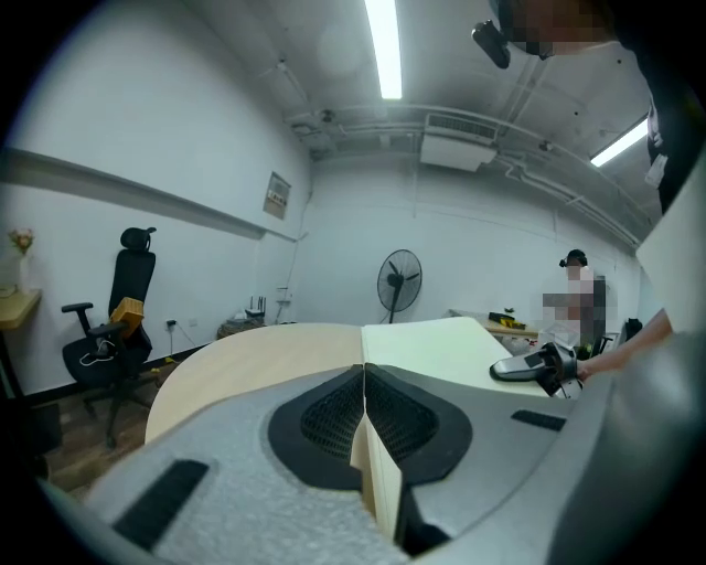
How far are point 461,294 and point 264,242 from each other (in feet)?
9.26

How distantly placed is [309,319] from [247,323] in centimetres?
111.9

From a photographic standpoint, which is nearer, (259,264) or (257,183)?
(257,183)

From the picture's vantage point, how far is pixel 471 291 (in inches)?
84.12

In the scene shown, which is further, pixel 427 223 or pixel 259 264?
pixel 427 223

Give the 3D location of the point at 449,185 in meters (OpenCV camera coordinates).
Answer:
(1.412, -1.485, 2.175)

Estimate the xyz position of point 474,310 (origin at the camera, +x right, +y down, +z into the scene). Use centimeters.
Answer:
(170.2, 41.6, 212.2)

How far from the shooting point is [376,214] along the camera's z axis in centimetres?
242.5

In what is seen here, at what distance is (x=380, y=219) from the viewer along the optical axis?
241.5 cm

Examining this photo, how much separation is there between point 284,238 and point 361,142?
79.42 inches

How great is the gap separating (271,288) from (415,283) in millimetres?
2016

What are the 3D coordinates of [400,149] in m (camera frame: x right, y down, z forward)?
(0.701, -2.158, 2.248)

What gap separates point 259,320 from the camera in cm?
182.3

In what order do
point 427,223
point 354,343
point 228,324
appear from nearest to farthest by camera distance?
point 354,343, point 228,324, point 427,223

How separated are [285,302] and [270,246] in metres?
0.94

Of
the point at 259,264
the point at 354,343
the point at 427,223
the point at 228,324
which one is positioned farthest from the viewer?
the point at 427,223

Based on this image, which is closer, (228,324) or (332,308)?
(228,324)

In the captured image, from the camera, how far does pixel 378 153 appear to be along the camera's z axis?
2319 millimetres

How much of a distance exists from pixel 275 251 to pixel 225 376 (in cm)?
220.2

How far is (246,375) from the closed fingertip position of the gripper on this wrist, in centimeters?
42.0

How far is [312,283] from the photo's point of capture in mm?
2631

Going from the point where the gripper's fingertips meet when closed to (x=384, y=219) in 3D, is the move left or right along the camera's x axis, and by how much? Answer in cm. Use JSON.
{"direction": "right", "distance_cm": 39.3}

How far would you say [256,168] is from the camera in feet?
5.01

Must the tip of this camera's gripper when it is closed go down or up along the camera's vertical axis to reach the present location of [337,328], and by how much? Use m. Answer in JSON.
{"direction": "down", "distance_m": 0.193}

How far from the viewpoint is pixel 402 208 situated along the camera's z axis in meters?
2.34

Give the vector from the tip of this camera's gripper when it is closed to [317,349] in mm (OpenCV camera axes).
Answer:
(-160, 198, 479)

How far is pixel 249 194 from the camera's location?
61.16 inches
